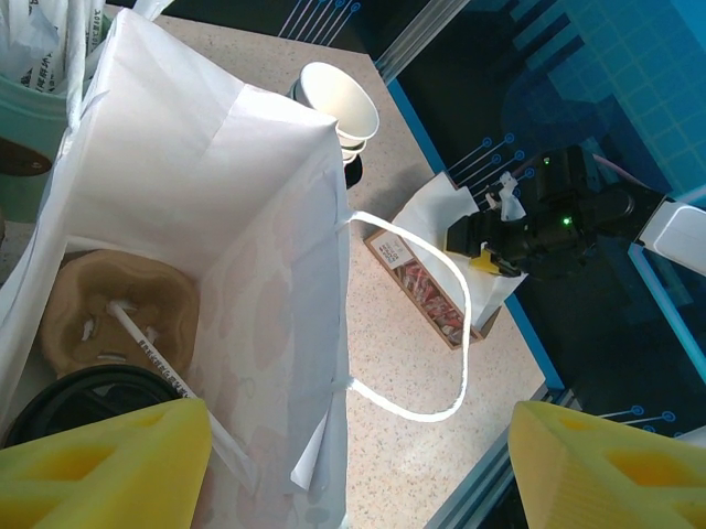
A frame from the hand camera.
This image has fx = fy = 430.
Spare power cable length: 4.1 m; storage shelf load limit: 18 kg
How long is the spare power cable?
4.1 m
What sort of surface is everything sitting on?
The things are on a pale, speckled countertop.
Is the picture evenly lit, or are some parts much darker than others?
It is uneven, with a bright counter and bag against a much darker background.
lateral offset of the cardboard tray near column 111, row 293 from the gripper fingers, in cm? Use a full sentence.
The lateral move that lines the hand up with the cardboard tray near column 111, row 293 is 21.0 centimetres to the left.
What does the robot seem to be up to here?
Packing a takeaway drink order
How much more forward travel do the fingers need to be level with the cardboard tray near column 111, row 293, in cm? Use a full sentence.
Along the gripper's pointing direction, the cardboard tray near column 111, row 293 lies ahead of the fingertips by 23.9 centimetres.
